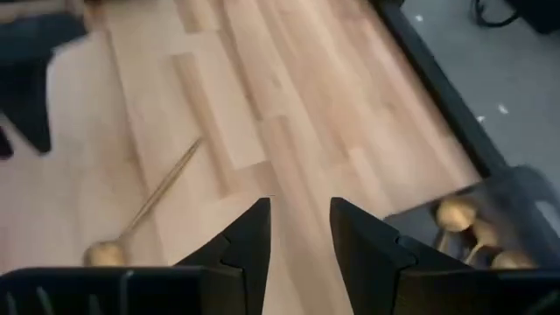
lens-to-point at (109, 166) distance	30.2 cm
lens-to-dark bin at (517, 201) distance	28.9 cm
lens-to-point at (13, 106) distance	20.4 cm
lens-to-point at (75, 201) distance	28.4 cm
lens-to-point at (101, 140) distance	31.2 cm
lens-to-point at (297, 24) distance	41.7 cm
